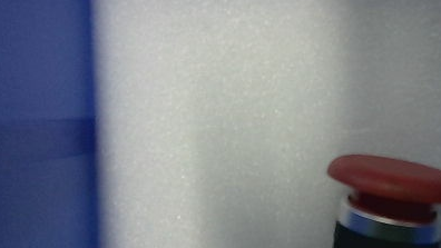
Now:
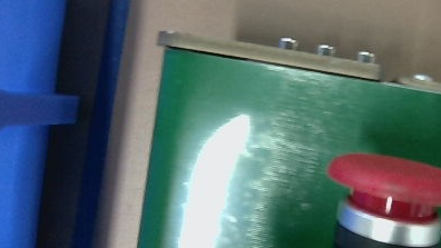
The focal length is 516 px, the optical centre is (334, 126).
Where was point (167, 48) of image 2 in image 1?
out of view
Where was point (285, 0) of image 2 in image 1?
out of view
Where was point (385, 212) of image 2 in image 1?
moved
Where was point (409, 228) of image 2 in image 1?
moved
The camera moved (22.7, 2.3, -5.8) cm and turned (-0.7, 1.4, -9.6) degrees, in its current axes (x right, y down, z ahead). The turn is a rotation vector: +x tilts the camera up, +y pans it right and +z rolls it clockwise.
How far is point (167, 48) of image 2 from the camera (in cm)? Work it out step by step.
Same point in image 1: out of view, so can't triangulate
Depth ≈ 18.4 cm
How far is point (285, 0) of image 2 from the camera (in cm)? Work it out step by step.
Same point in image 1: out of view, so can't triangulate
Depth ≈ 24.9 cm
